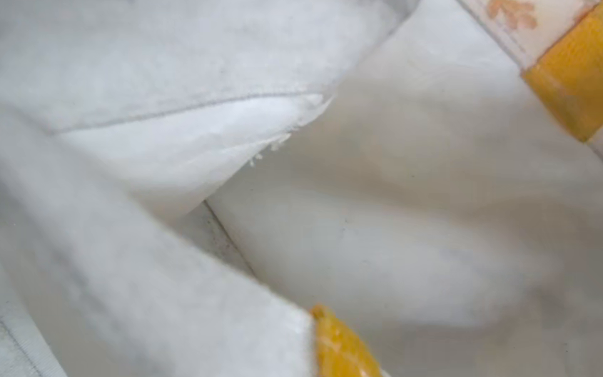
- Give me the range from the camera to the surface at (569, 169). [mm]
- 179 millimeters
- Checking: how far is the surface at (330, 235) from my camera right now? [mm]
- 248 millimeters
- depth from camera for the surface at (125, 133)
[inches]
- 3.2 inches
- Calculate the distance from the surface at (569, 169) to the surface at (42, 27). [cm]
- 18.1 centimeters
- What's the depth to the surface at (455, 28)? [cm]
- 15.1 centimeters
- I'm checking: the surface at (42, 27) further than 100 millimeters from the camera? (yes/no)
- no
